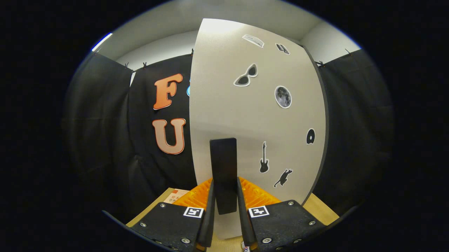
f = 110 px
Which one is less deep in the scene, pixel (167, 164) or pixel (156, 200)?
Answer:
pixel (156, 200)
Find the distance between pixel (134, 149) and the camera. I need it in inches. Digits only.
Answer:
29
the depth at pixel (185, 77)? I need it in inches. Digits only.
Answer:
30
